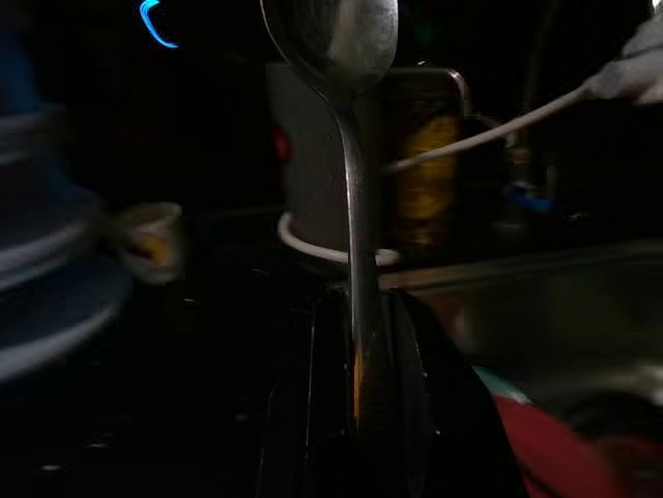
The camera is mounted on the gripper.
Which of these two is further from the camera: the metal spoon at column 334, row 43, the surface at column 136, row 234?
The surface at column 136, row 234.
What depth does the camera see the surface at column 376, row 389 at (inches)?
3.1 in.
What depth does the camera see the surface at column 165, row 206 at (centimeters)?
54.2 cm.
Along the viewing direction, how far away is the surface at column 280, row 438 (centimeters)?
6.4 cm.
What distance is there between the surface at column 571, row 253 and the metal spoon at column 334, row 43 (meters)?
0.499 m.
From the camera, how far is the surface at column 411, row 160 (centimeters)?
50.1 cm.
